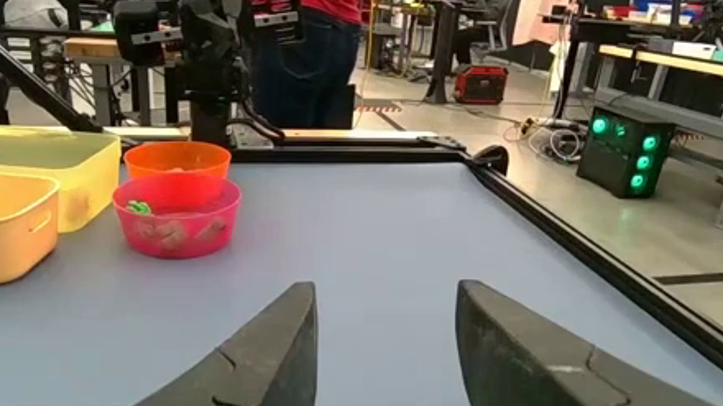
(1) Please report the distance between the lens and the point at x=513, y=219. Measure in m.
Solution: ~0.625 m
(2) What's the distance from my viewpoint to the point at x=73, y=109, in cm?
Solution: ~66.6 cm
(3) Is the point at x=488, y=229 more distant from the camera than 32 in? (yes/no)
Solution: no
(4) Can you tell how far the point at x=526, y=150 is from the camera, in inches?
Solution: ~157.9 in
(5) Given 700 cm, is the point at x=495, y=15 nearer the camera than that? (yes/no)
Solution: yes
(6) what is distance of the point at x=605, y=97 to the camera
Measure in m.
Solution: ~3.413 m
